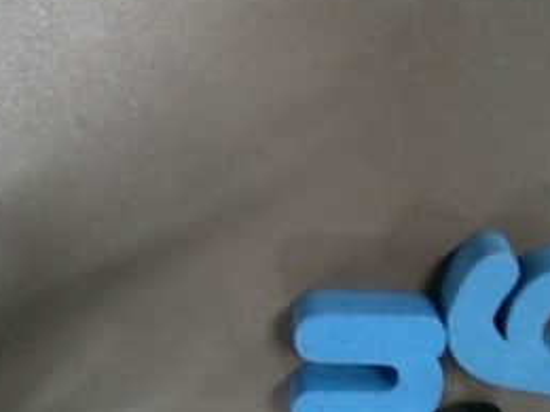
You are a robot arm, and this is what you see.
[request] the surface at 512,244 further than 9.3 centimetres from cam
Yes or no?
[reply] yes
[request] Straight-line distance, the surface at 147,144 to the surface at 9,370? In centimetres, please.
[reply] approximately 4.8 centimetres
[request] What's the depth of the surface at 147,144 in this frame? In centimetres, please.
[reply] approximately 12.6 centimetres
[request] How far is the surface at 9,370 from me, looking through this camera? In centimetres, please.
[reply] approximately 14.2 centimetres
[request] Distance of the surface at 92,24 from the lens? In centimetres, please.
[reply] approximately 11.9 centimetres
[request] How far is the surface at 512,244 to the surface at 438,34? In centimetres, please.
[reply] approximately 3.7 centimetres
